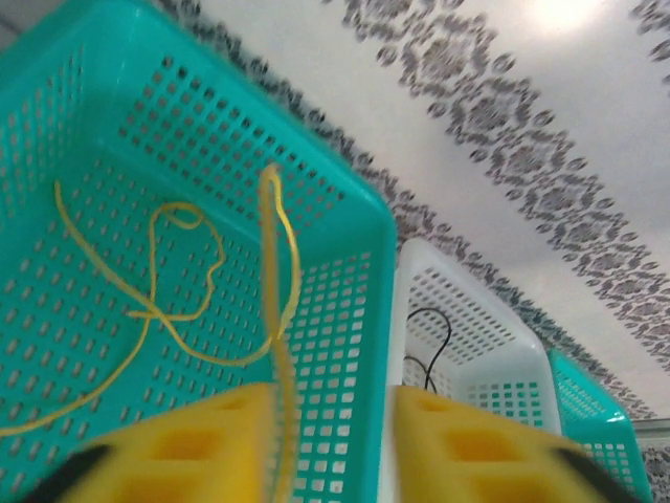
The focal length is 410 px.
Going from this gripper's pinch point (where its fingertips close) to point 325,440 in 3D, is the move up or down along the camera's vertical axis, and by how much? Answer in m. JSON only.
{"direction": "down", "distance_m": 0.088}

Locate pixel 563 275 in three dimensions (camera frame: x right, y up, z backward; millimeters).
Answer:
(267, -23, -463)

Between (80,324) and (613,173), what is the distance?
42.2 cm

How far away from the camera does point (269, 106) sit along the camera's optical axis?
292mm

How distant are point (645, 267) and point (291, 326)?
1.248ft

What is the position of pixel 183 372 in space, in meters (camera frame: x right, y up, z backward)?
(-0.101, -0.082, -0.286)

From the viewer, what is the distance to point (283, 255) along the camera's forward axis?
0.374m

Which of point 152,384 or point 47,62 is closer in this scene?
point 47,62

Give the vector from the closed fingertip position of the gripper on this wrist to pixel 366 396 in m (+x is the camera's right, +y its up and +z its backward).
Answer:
(0.024, -0.057, -0.172)

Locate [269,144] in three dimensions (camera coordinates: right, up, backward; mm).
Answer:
(-44, 83, -310)

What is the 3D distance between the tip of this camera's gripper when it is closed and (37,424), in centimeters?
21.0

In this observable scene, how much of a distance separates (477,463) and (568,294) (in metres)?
0.506

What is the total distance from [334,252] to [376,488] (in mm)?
186

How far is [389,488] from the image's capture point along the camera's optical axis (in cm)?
25.1

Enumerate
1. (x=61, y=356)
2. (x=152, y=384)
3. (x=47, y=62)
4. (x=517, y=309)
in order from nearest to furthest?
(x=47, y=62) < (x=61, y=356) < (x=152, y=384) < (x=517, y=309)

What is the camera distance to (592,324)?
53.3 cm

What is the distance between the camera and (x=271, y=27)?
0.290m

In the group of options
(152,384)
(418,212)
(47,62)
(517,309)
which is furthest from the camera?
(517,309)

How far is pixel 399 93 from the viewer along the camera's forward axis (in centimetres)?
31.7

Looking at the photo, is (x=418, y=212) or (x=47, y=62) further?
(x=418, y=212)

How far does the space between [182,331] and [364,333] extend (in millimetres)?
131

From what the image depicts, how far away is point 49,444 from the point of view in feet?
0.733

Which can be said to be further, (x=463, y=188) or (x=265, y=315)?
(x=463, y=188)

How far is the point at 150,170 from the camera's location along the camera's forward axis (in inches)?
12.53

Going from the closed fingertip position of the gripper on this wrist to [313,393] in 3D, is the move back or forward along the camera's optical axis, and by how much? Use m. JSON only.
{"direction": "forward", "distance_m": 0.203}

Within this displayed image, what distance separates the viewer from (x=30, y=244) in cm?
24.8

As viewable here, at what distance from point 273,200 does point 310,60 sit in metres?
0.110
